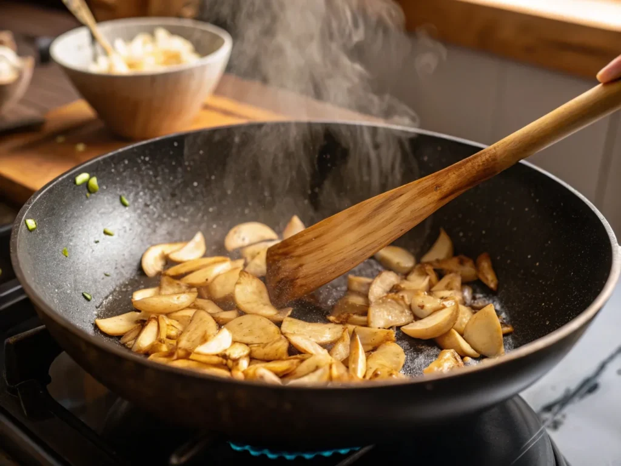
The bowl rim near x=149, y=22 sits 75 cm from the camera.
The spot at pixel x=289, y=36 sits 76 cm from the camera.
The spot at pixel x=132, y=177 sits 58 cm from the camera.
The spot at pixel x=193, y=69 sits 65 cm from the camera.
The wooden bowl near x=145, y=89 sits 65 cm from the camera.
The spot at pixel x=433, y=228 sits 60 cm from the camera.
